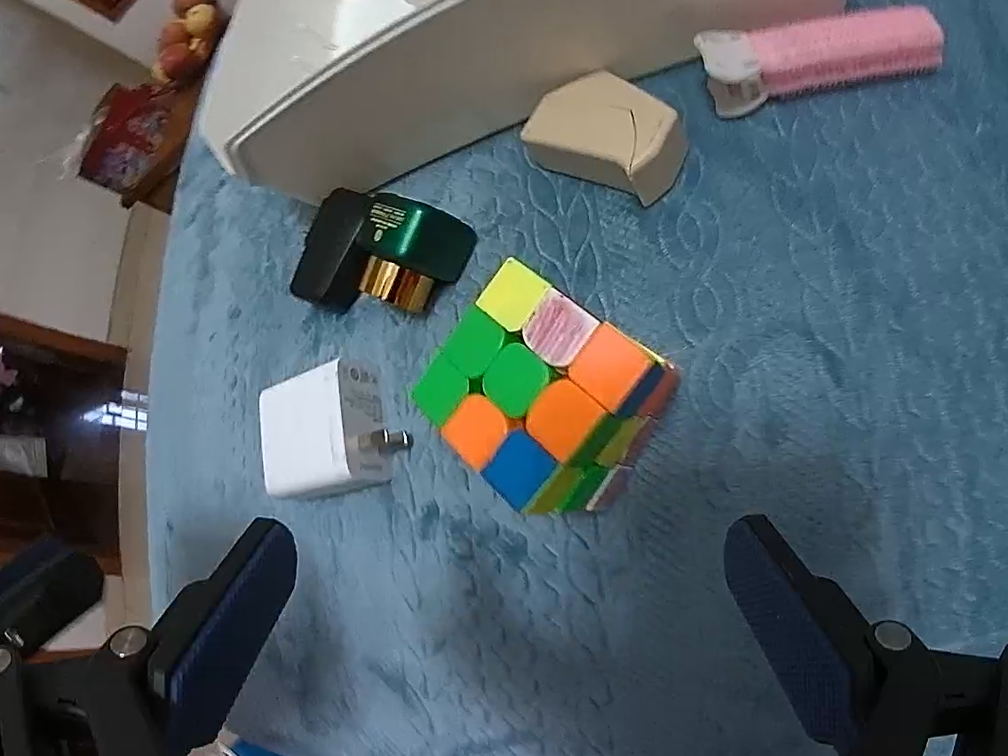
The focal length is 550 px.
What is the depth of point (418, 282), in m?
0.229
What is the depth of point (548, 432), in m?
0.148
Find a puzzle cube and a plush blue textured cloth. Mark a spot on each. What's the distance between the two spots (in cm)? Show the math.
Puzzle cube: at (545, 399), depth ~ 15.0 cm
Plush blue textured cloth: at (930, 303), depth ~ 14.4 cm
Gap across the image ~ 13.5 cm
Depth gap = 15.0 - 14.4 = 0.6 cm
Distance = sqrt(gap across the image**2 + depth gap**2) = sqrt(13.5**2 + 0.6**2) = 13.5 cm
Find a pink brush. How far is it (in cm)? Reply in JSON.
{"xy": [757, 66], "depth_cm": 16.6}
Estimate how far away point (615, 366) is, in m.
0.143
